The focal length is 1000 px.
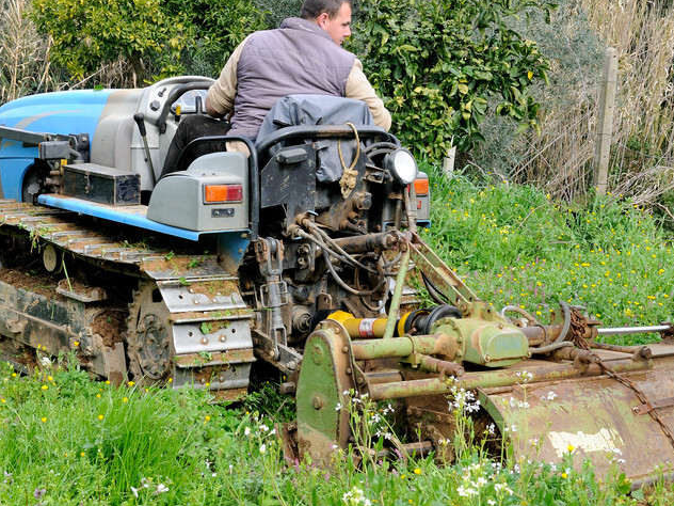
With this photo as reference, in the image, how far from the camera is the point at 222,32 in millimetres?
11240

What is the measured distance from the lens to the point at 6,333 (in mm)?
5817

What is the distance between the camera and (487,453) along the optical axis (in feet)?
13.4

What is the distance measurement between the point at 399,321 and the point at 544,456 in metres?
1.12

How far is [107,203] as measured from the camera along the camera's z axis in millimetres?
5387

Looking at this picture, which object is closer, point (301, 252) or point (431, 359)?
point (431, 359)

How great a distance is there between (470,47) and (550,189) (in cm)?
221

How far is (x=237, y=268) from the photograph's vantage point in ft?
16.2

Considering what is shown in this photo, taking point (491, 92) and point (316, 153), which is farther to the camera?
point (491, 92)

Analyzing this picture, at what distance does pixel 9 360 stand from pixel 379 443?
3.00m

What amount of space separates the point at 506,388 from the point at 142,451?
1493 millimetres

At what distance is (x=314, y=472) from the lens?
11.6 ft

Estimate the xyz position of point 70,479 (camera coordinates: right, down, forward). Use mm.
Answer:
(-1022, 870, 3892)

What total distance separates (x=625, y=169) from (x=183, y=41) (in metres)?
4.89

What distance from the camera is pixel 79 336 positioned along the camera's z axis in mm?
5239

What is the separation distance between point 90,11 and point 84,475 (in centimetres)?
779

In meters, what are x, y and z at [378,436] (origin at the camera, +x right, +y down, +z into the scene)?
(0.17, 0.77, 4.26)

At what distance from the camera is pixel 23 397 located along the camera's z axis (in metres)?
5.13

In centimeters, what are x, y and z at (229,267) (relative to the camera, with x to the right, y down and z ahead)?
(-53, 7, 496)

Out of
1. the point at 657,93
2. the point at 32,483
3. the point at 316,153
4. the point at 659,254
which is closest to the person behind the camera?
the point at 32,483

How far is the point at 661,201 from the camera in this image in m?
9.78

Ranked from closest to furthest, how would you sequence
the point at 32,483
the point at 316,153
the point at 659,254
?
the point at 32,483 → the point at 316,153 → the point at 659,254

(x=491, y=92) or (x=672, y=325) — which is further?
(x=491, y=92)
